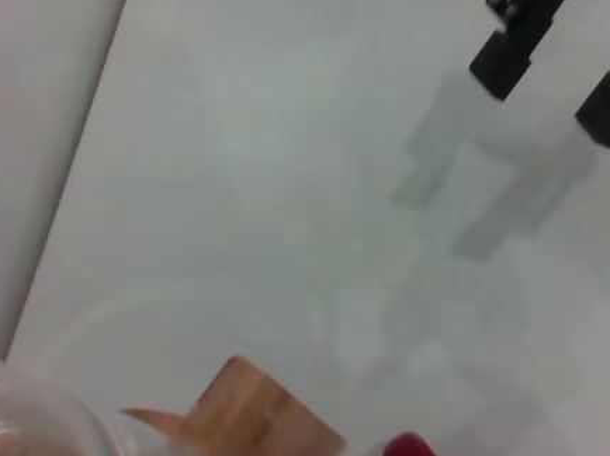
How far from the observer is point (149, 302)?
1.380ft

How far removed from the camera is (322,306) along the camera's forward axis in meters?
0.397

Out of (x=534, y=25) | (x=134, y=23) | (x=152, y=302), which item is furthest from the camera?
(x=134, y=23)

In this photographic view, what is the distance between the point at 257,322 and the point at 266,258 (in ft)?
0.105

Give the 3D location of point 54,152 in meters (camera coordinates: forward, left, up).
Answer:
(0.471, 0.137, 0.042)

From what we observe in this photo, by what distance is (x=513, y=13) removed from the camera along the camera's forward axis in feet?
1.154

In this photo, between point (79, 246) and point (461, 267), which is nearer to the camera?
point (461, 267)

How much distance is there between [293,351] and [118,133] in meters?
0.163

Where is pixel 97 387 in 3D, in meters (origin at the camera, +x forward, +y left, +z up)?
(0.409, 0.099, -0.077)

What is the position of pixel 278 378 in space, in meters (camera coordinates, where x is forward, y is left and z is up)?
(0.389, 0.012, -0.069)

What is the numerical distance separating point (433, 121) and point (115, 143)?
0.560 ft

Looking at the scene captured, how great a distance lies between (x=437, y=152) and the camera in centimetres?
41.4

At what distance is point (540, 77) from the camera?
0.416m

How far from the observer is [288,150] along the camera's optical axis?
43.5cm

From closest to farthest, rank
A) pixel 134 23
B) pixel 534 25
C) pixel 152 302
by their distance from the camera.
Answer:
pixel 534 25 < pixel 152 302 < pixel 134 23

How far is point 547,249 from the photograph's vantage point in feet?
1.251

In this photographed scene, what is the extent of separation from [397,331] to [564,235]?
0.085 meters

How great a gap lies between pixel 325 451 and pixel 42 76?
10.09 inches

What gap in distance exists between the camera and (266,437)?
277mm

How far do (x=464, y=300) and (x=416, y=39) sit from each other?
14.3 centimetres

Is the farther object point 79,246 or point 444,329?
point 79,246

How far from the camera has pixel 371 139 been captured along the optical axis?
1.396 feet
